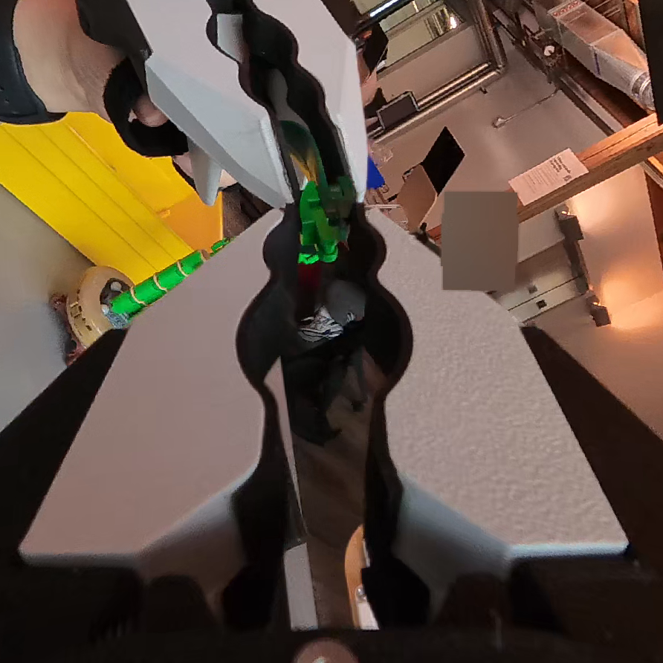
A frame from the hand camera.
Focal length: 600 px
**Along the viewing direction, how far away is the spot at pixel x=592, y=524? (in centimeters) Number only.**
6.9

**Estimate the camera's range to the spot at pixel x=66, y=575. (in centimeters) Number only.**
6.5

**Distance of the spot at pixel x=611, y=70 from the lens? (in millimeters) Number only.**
4478

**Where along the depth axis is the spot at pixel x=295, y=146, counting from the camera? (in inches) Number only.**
6.5

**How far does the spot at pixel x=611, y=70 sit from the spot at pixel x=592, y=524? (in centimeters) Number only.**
534.5

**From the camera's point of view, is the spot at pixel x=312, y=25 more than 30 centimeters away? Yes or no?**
no

